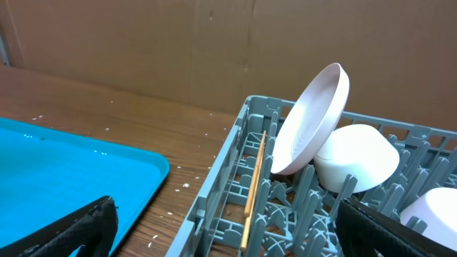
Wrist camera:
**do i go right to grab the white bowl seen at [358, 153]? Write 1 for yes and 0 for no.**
1

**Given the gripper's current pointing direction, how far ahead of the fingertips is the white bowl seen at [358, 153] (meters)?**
0.197 m

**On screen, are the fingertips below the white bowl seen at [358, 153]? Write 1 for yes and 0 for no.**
1

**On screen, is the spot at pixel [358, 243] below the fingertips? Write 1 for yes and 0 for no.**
1

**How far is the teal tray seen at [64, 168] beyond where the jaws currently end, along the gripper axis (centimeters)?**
23.8 cm

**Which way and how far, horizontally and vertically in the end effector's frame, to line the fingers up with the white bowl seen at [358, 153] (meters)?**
Right 0.175 m, then down 0.089 m

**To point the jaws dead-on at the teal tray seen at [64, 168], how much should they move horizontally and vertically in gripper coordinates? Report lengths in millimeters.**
Left 265 mm, then down 145 mm

